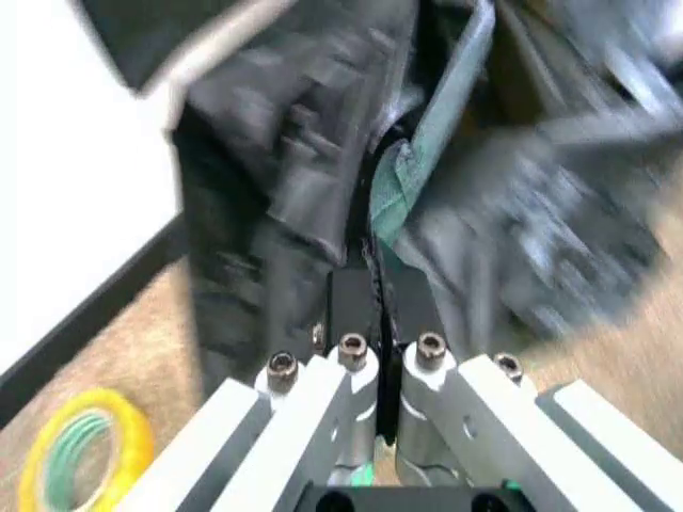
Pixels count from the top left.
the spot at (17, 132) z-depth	336 mm
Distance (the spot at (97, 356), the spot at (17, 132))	234 mm
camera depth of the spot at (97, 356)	468 mm
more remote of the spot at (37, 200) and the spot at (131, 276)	the spot at (131, 276)
